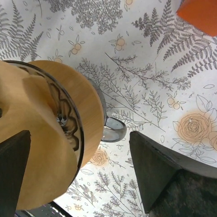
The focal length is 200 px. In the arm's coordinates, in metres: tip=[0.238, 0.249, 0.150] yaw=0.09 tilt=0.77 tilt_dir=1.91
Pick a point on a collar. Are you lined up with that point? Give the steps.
Collar: at (92, 113)
Going straight down, the gripper lands at: (79, 134)
Error right in the image ≈ 0.004 m
Error up in the image ≈ 0.012 m
Image right, in the arm's axes = (cos(yaw), sin(yaw)) = (cos(0.09), sin(0.09)) = (0.996, 0.090)
Image up, in the arm's axes = (-sin(yaw), cos(yaw)) = (-0.090, 0.996)
Move = error right × image right + error up × image up = 0.004 × (0.996, 0.090) + 0.012 × (-0.090, 0.996) = (0.003, 0.012) m
New position = tip + move = (0.238, 0.249) + (0.003, 0.012) = (0.241, 0.261) m
Distance to move = √(0.003² + 0.012²) = 0.012 m
Lined up (within 0.02 m)? 0.012 < 0.02, so yes
